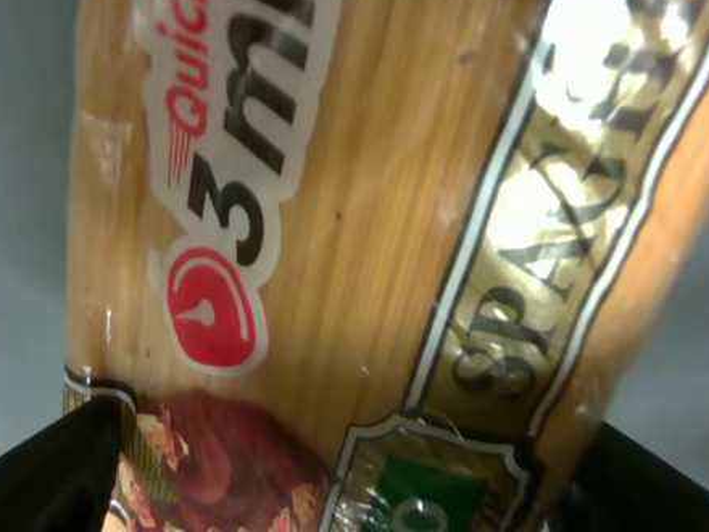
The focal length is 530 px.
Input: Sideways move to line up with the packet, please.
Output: The horizontal offset in the image from the tool tip to the packet is 0.4 cm right.
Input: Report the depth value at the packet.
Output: The depth of the packet is 6.1 cm.
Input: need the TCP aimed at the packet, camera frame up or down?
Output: Seen from the hand camera, aiming at the packet calls for a shift up.
